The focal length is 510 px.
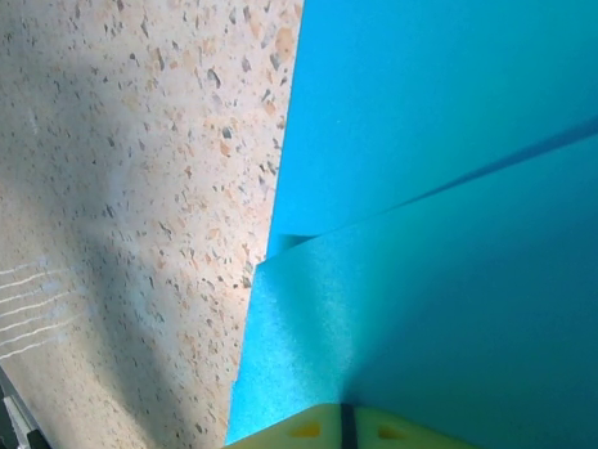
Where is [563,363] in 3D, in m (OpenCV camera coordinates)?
(0.032, 0.017, 0.058)

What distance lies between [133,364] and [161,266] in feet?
0.22

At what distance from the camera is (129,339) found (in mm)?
189

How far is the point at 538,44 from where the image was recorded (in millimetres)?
52

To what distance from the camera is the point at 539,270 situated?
0.189 feet

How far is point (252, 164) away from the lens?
0.10 m

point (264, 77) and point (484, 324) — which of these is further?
point (264, 77)

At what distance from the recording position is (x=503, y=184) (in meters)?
0.06

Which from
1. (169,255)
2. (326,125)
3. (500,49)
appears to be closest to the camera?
(500,49)

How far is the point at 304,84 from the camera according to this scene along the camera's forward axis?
79 mm

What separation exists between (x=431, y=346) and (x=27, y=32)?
0.18 m

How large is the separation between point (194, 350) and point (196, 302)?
0.02m

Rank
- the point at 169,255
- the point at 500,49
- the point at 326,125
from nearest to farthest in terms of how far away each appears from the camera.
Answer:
the point at 500,49, the point at 326,125, the point at 169,255

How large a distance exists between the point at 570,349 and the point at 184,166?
0.09 meters

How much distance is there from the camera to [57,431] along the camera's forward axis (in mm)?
416

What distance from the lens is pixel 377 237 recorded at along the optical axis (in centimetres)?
7.5

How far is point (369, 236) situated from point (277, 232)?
23 mm

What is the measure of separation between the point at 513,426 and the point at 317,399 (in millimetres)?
41

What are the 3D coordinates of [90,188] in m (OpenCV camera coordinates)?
(-0.070, -0.012, 0.176)

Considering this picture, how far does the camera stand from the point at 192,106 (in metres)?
0.11

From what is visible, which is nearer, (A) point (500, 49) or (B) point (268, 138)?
(A) point (500, 49)

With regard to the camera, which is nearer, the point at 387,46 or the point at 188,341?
the point at 387,46

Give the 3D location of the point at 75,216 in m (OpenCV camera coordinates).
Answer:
(-0.085, -0.003, 0.201)
